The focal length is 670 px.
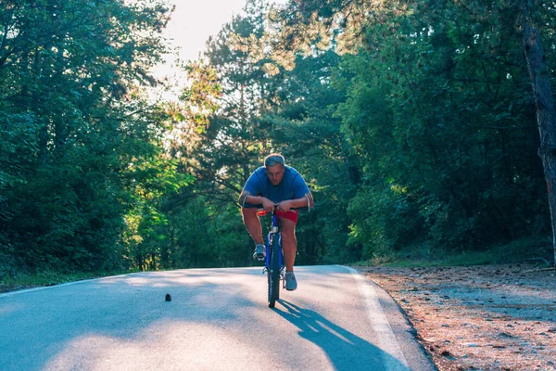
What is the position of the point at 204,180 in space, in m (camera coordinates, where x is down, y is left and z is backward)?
(-0.34, 4.91, -44.84)

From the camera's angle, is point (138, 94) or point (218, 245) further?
point (218, 245)

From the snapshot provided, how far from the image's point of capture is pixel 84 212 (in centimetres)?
2080

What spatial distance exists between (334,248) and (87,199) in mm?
21108

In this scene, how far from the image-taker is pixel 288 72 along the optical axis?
44438mm

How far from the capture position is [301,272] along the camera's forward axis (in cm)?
1478

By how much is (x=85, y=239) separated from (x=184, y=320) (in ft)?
50.0

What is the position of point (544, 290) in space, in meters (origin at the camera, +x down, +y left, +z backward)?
(1.68, -4.26, -10.76)

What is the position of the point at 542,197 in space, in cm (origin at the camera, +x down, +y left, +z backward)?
(34, -770, -1956)

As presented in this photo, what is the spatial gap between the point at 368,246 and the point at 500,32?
19.2 metres

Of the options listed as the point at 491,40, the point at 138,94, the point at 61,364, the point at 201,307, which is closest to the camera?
the point at 61,364

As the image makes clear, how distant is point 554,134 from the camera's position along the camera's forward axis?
14484mm

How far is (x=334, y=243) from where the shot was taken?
131 ft

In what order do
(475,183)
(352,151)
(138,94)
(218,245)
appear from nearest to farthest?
(475,183)
(138,94)
(352,151)
(218,245)

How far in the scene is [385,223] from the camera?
91.1ft

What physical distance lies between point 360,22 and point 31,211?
1005 cm

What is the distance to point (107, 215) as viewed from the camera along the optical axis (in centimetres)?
2180

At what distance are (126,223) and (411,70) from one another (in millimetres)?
11723

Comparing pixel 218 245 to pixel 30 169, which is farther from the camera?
pixel 218 245

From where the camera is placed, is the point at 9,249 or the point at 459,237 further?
the point at 459,237

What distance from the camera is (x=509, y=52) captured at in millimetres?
15703

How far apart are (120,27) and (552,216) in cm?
1397

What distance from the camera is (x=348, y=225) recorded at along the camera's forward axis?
36.0m
